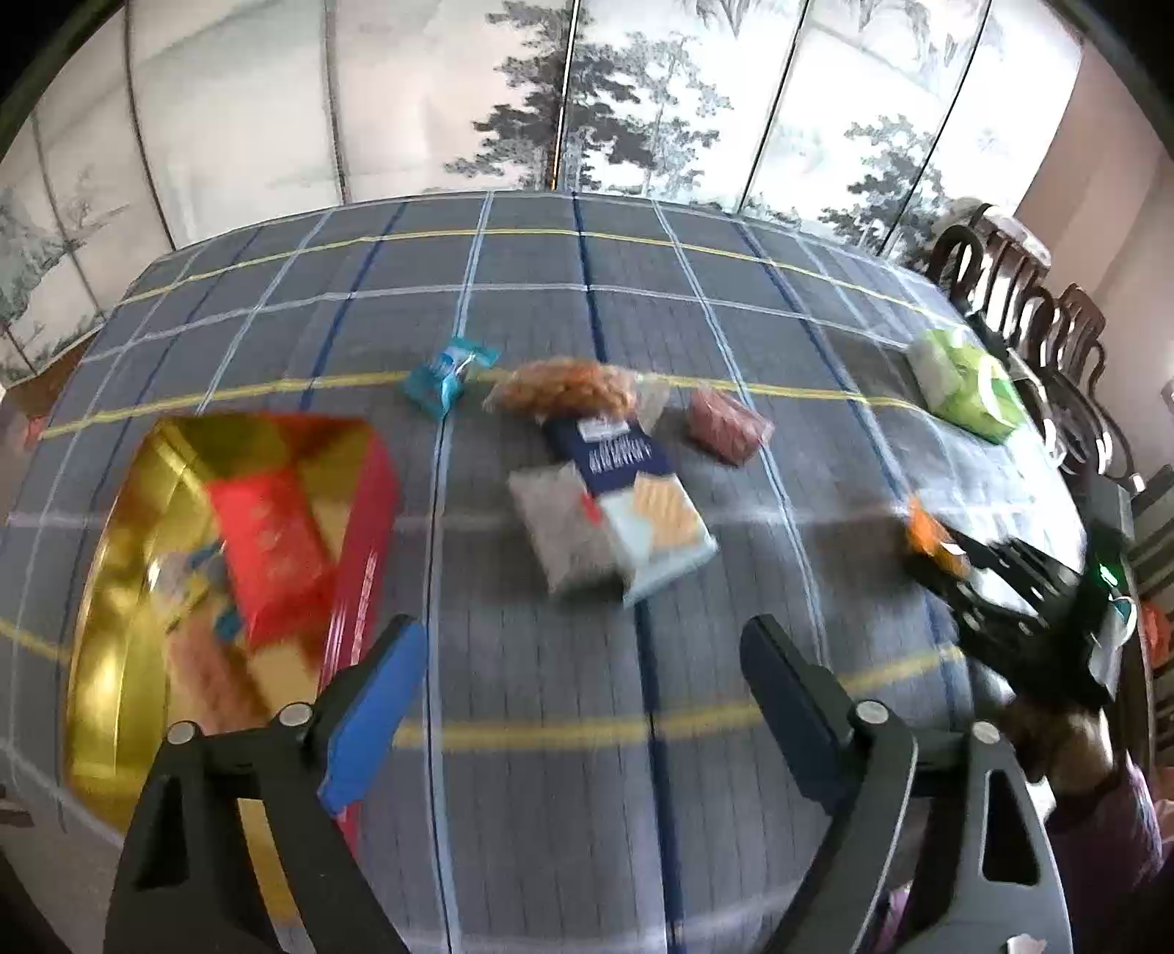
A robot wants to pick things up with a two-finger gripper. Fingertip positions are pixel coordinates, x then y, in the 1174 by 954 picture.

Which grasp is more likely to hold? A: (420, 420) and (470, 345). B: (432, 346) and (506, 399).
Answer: A

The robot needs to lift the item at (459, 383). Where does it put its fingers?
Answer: [[407, 415], [508, 358]]

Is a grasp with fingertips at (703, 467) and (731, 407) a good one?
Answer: Yes

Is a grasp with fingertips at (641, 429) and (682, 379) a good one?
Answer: No

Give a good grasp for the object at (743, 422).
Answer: [[674, 409], [760, 467]]

